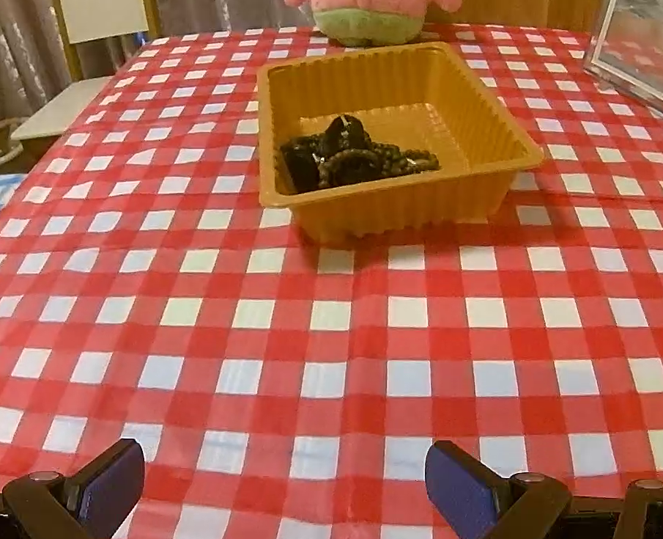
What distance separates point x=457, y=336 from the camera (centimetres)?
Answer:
Estimated at 35 centimetres.
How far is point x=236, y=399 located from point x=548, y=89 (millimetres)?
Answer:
Roughly 533 millimetres in a straight line.
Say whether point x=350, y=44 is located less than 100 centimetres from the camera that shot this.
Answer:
Yep
